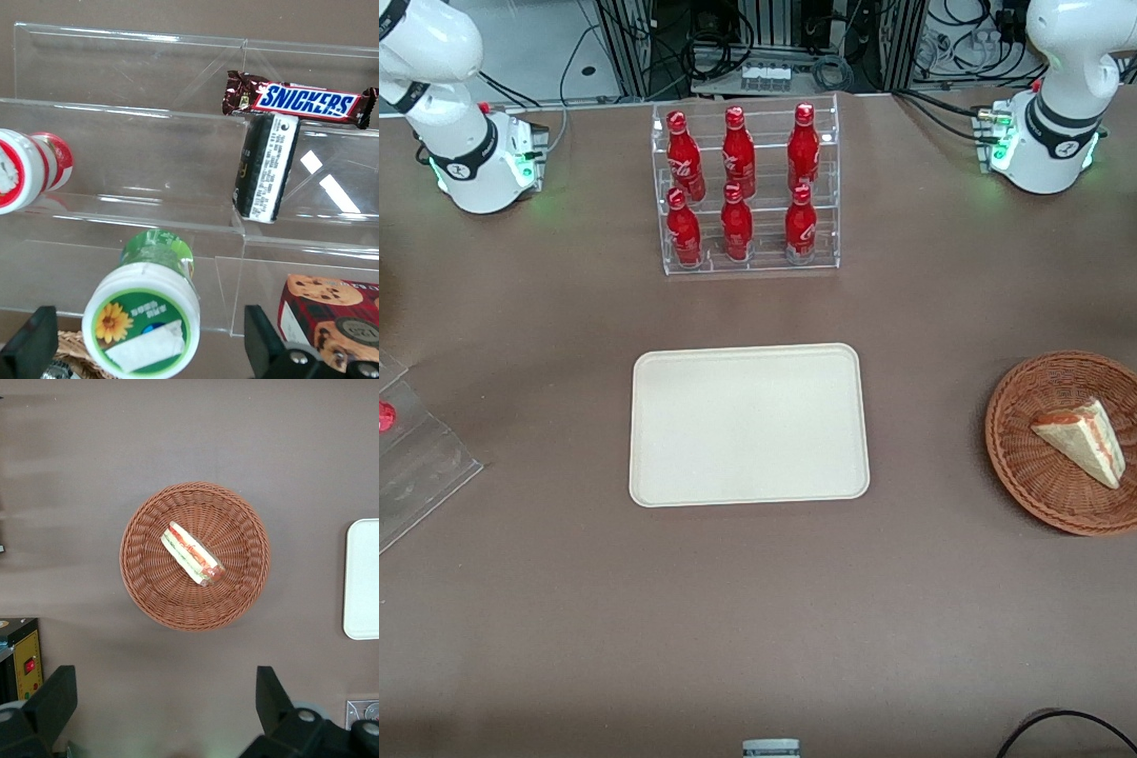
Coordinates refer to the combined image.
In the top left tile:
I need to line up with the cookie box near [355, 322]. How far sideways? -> It's 0.11 m to the right.
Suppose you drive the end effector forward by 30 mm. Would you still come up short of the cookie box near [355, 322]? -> no
